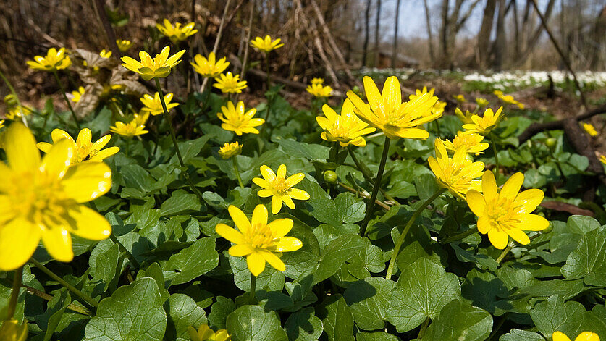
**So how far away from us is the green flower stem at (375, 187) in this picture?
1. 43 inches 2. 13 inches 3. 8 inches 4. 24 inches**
3

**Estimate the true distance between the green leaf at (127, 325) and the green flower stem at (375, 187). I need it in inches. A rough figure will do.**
4 inches

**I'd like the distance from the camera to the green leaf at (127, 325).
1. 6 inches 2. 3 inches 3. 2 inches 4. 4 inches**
1

